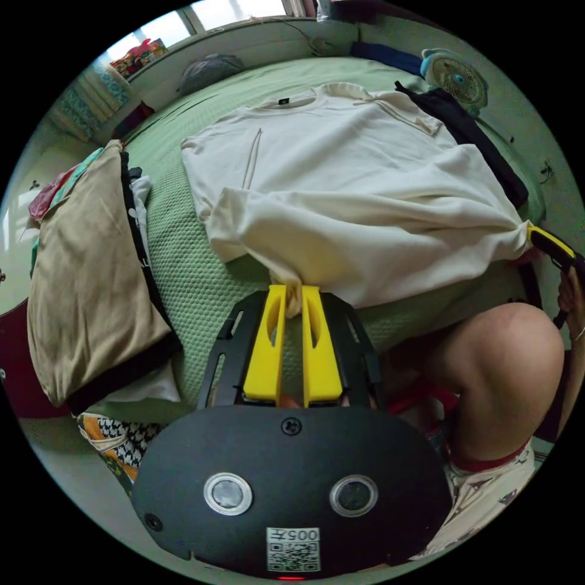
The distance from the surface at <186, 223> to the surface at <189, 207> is 2.5 centimetres.
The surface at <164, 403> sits 18.1 centimetres from the camera.
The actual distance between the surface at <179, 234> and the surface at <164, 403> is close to 24.7 centimetres.
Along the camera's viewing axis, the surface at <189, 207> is 18.9 centimetres out.
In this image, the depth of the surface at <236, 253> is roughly 17.4 centimetres.
